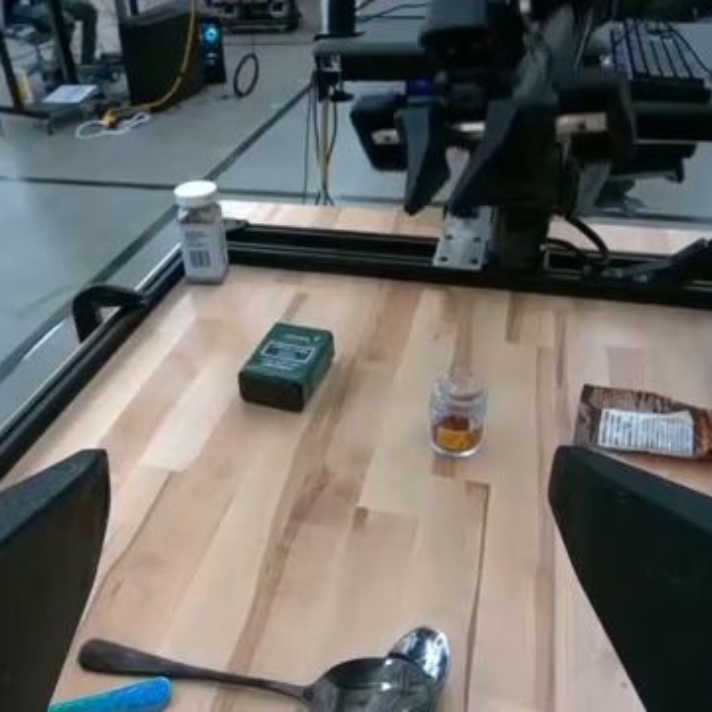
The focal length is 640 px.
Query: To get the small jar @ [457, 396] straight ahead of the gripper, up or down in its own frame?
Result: down
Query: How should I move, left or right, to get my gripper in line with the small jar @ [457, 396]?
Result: right
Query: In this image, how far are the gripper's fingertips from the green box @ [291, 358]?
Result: about 43.9 centimetres
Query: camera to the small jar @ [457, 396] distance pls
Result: about 45.4 centimetres
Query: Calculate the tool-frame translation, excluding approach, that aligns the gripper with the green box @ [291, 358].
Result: right by 0.5 centimetres; down by 12.9 centimetres
